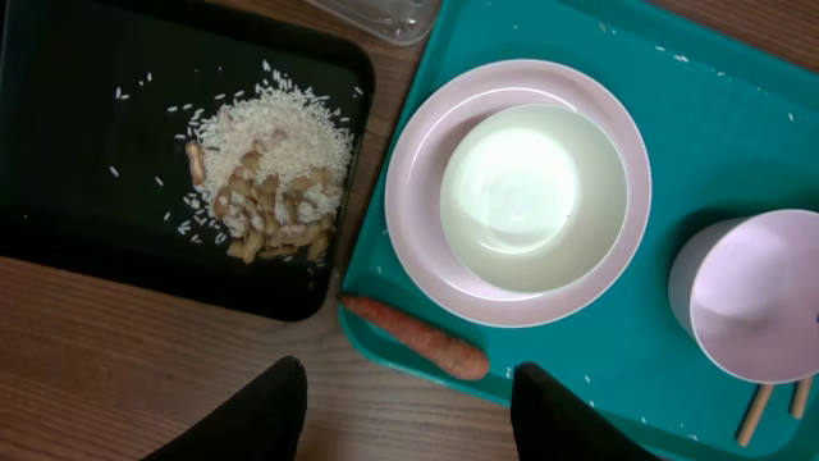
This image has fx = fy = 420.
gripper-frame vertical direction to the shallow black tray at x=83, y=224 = down
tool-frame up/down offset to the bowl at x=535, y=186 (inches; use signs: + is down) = 1.2
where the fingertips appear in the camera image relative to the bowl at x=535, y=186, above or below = below
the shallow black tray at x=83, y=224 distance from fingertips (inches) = 12.6
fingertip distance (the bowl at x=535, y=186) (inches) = 9.2
